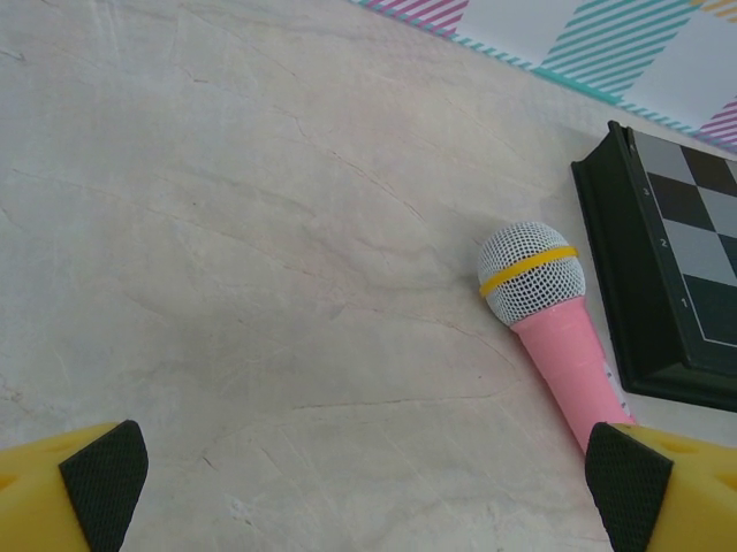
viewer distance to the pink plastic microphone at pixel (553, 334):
21 cm
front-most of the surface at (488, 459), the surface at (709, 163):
the surface at (488, 459)
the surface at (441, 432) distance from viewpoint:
21 cm
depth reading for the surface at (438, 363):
23 cm
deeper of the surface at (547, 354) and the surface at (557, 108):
the surface at (557, 108)
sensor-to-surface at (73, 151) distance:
23 cm
